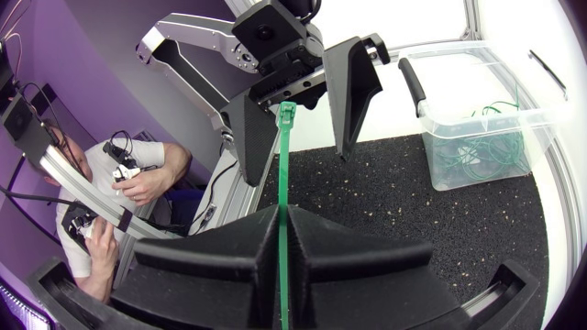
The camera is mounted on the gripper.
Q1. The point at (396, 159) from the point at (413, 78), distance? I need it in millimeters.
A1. About 187 millimeters apart.

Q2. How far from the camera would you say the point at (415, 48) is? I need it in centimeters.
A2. It's about 25.3 centimeters away.

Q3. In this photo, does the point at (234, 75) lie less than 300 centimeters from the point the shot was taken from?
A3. yes

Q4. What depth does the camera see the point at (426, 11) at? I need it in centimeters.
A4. About 42.3 centimeters from the camera.

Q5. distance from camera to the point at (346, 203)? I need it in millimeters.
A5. That's 353 millimeters.

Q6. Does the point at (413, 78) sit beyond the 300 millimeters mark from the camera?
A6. no

